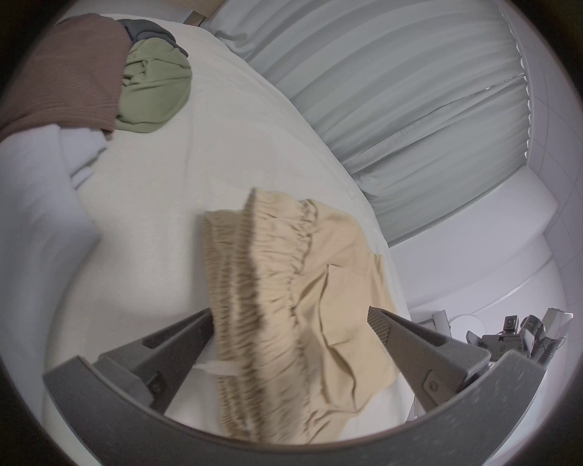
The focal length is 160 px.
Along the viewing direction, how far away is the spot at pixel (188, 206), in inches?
Roughly 3.8 in.
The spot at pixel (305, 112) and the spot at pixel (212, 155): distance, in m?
Roughly 1.035 m.
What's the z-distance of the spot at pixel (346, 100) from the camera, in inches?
Roughly 31.3 in.
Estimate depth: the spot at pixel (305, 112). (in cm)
Roughly 86.8 cm.
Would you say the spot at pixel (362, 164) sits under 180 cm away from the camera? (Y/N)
Y.
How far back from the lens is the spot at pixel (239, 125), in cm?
Roughly 19.2 cm.
